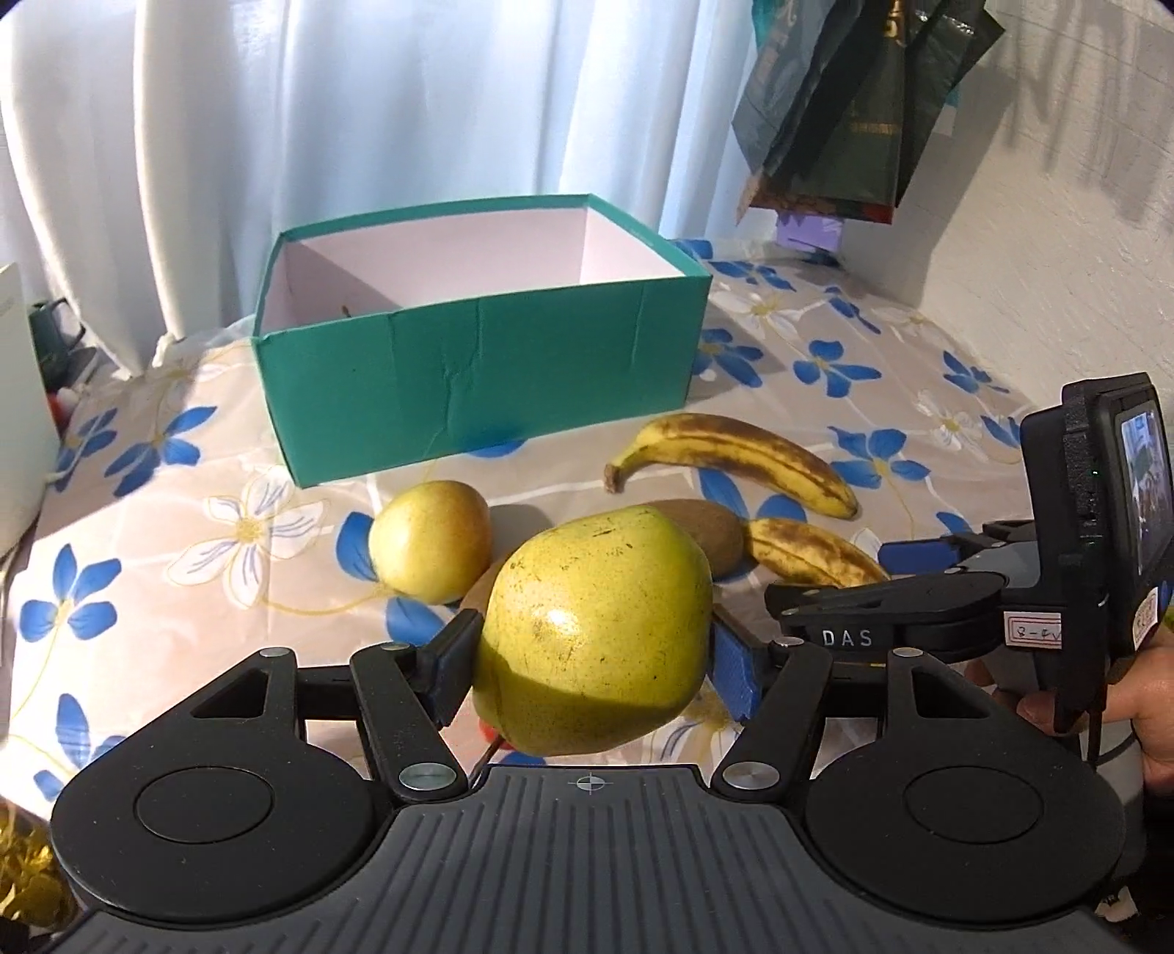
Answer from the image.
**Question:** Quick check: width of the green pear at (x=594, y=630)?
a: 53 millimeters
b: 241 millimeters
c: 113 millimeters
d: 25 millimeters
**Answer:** a: 53 millimeters

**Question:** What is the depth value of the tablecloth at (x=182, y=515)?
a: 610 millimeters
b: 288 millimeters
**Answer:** b: 288 millimeters

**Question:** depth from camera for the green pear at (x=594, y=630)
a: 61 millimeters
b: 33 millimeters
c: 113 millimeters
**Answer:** c: 113 millimeters

